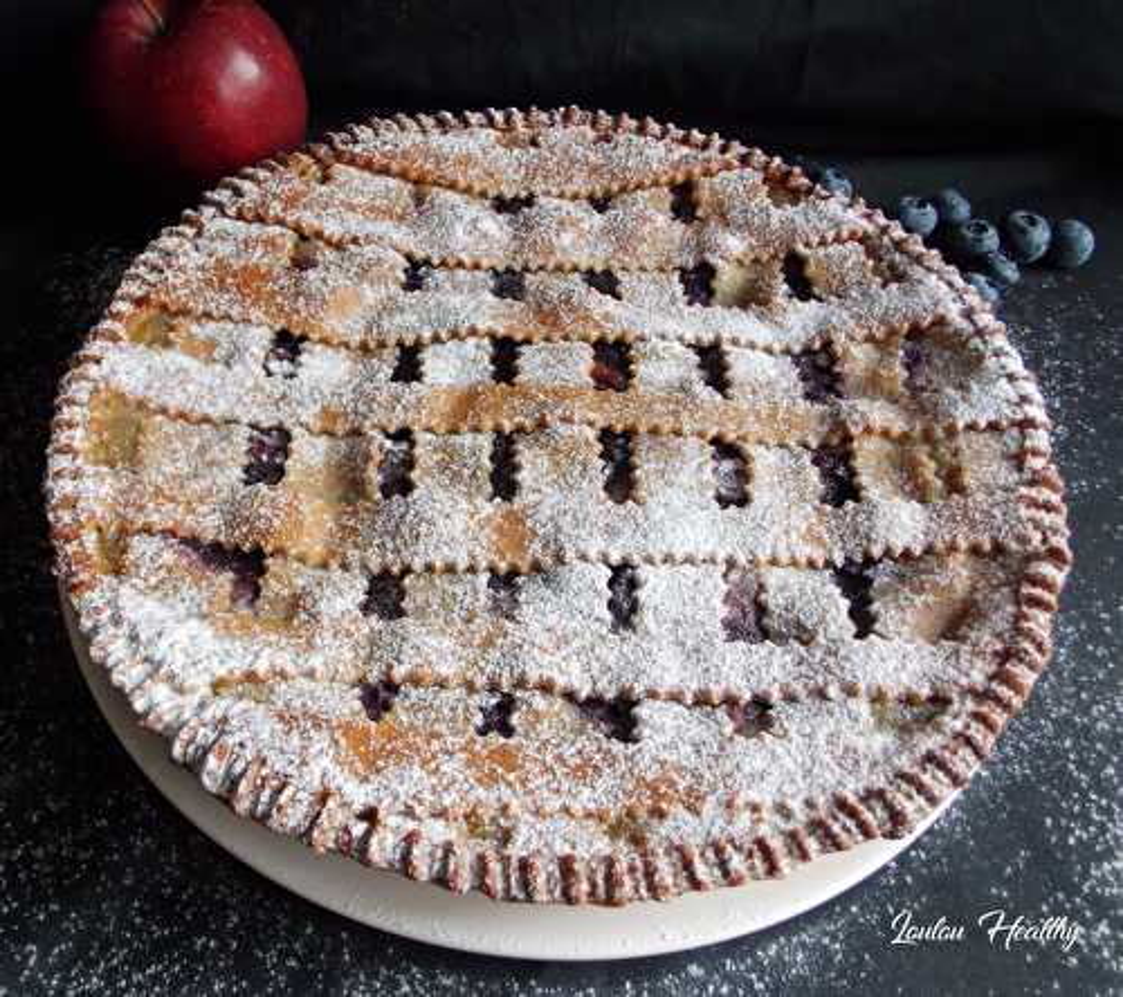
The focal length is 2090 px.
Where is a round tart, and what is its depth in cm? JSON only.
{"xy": [560, 506], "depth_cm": 57.9}
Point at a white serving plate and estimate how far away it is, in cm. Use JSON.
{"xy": [475, 908], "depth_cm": 53.3}
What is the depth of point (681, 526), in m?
0.575
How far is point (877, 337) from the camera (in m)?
0.632
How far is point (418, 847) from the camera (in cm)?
51.1
